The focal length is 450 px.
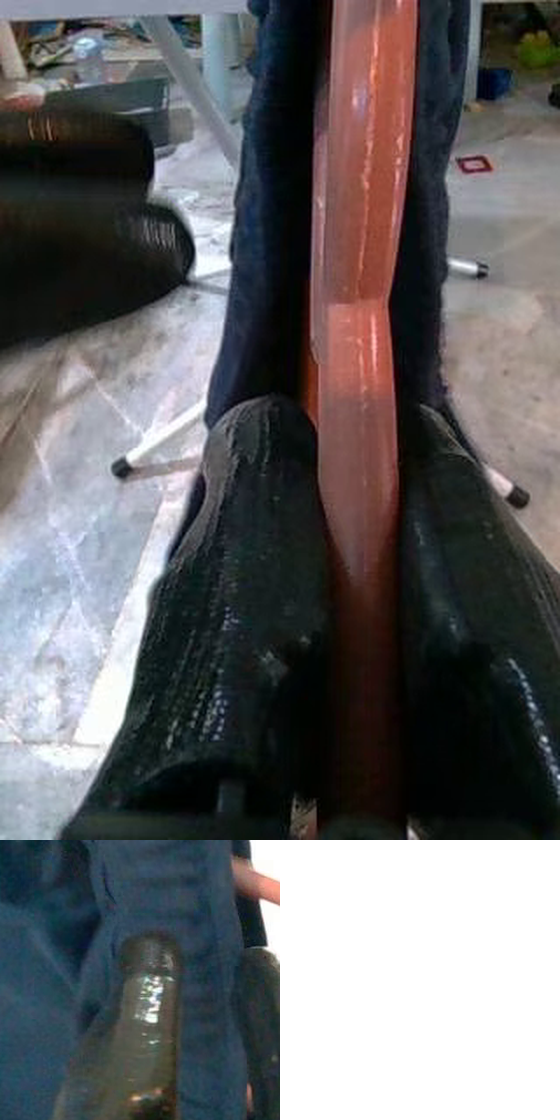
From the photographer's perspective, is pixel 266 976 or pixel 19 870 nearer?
pixel 266 976

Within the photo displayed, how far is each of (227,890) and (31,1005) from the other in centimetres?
9.4

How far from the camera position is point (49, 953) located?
0.16m

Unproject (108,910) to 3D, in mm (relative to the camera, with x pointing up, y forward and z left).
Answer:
(21, 137, 9)

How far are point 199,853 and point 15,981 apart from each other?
0.09 m

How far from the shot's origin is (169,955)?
0.293 ft

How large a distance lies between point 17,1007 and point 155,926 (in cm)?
7.8

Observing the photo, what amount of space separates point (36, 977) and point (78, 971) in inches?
0.83

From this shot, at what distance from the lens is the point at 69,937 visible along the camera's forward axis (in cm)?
15.4

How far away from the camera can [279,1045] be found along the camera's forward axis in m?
0.07

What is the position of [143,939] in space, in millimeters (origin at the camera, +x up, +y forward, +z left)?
(8, 95, -1)

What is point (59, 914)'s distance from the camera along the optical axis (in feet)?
0.50

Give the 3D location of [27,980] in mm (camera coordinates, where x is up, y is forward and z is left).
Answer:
(0, 170, 41)

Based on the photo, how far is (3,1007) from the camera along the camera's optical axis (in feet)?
0.59

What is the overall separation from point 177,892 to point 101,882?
0.092 feet

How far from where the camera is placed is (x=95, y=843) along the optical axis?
0.418 feet

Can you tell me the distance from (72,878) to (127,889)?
1.12 inches

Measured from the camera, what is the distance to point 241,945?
0.12 metres

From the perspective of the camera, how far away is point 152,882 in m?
0.12

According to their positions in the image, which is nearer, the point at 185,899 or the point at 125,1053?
the point at 125,1053
